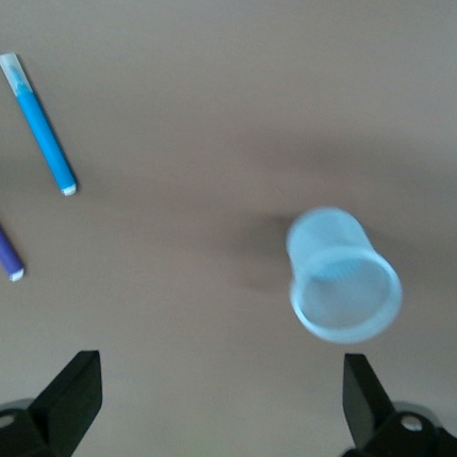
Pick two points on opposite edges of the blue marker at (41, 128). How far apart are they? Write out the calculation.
True size: about 13.7 cm
Edges: (5, 53), (73, 194)
Size in the image = sqrt((73 - 5)^2 + (194 - 53)^2) = 157 px
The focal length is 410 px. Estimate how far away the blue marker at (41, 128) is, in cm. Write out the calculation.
Depth = focal length * true size / size in the image = 410 * 13.7 / 157 = 35.8 cm
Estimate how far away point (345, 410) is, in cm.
14.3
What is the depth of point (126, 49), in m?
0.364
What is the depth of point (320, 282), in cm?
44.4
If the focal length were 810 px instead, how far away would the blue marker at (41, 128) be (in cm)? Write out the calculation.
Depth = focal length * true size / size in the image = 810 * 13.7 / 157 = 70.7 cm
